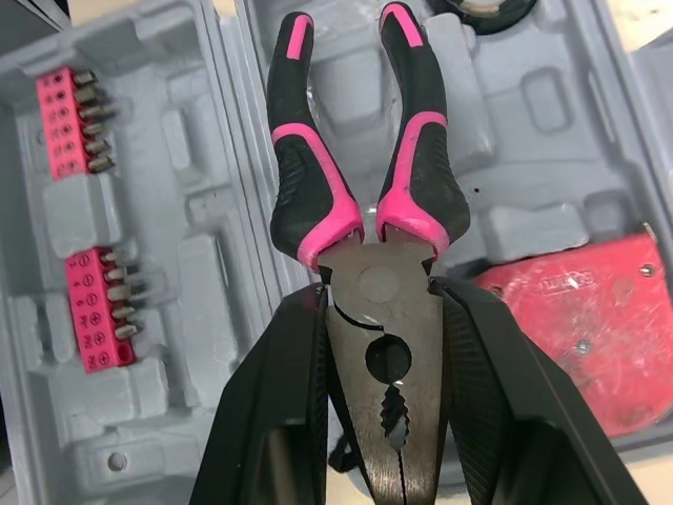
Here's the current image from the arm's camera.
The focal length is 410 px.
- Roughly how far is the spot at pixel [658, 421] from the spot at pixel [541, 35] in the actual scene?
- 134 mm.
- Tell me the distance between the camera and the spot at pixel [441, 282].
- 91 mm.
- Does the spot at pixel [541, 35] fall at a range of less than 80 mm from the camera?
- Nope.
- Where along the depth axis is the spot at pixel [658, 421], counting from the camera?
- 122 mm.
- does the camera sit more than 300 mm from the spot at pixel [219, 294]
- Nope.
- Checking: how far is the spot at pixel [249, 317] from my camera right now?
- 155 mm.
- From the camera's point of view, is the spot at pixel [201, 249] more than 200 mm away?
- Nope.
